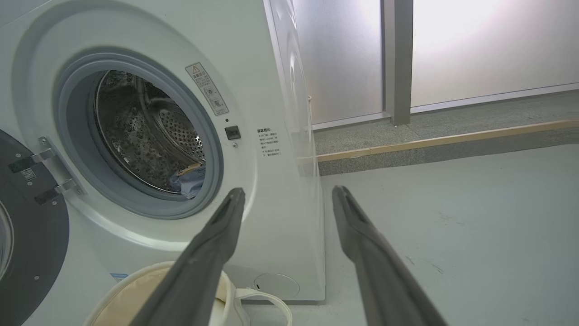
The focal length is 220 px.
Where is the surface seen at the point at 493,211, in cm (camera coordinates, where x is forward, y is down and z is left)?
(69.9, 16.0, -67.0)

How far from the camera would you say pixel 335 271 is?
629 mm

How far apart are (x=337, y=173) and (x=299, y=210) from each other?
698 millimetres

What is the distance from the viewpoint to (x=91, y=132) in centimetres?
46.1

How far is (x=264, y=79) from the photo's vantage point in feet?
1.002

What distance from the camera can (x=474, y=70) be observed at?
1054 mm

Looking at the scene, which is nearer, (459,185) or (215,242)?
(215,242)

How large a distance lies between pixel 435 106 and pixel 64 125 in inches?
55.37

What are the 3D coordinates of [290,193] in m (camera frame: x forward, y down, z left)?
(0.387, 0.054, -0.005)

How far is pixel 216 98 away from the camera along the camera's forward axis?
1.124ft

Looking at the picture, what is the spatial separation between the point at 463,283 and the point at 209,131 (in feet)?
2.235

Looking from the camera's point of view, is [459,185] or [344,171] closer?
[459,185]

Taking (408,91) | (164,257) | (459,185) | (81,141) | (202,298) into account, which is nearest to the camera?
(202,298)

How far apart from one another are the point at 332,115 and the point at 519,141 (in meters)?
0.829

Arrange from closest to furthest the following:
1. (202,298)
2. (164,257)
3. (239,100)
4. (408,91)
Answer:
(202,298) → (239,100) → (164,257) → (408,91)

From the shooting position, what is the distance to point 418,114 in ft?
3.769

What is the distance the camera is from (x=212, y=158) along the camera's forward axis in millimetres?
393

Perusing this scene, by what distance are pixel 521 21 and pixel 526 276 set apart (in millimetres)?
1144

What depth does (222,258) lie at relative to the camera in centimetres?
7.7

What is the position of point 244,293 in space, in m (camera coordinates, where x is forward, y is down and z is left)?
(0.420, 0.249, 0.082)

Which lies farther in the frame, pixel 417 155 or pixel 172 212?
pixel 417 155

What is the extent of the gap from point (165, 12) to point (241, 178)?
268 mm

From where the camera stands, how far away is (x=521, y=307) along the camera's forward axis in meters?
0.449
